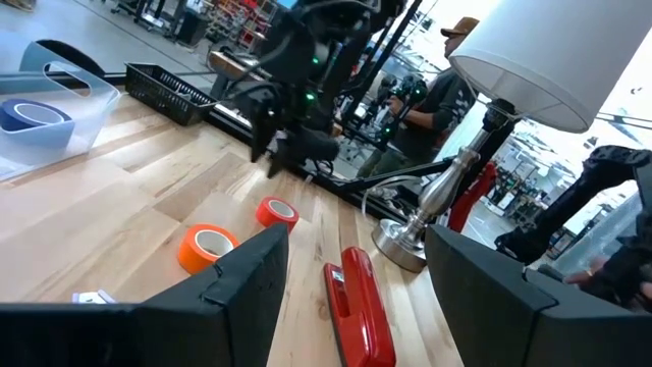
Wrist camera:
[request] Estimate the left/right move needed to align the gripper with the orange tape roll at column 209, row 241. Roughly is fine. Spell it out.
[reply] Left by fourteen centimetres
[request] How far does the hand need to go straight ahead to be even with the orange tape roll at column 209, row 241? Roughly is fine. Spell it out.
[reply] Twenty-three centimetres
